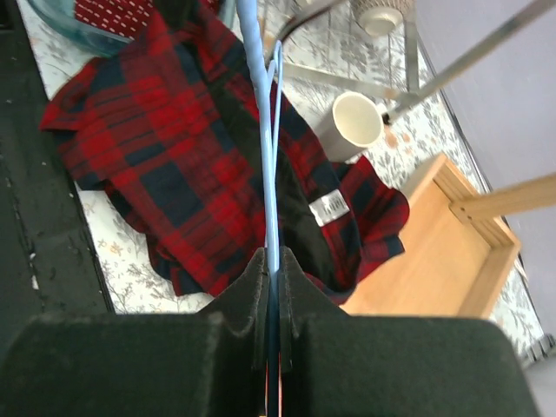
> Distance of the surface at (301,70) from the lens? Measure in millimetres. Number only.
555
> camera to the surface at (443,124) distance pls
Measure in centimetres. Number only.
70.3
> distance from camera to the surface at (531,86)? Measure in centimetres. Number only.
61.5
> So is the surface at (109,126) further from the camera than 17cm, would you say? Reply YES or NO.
YES.
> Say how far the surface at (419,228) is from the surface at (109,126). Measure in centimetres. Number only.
51.3
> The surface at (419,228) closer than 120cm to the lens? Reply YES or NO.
YES.
